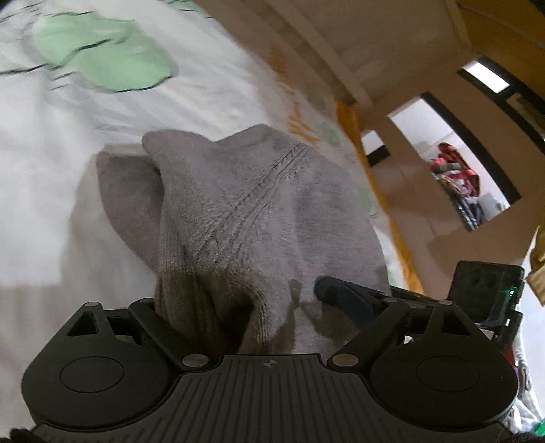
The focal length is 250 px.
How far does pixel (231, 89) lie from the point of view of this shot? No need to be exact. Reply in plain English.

Close to 397 millimetres.

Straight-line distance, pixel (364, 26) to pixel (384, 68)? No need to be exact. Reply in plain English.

roughly 261 millimetres

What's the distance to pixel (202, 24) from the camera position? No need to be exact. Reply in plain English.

Around 438 millimetres.

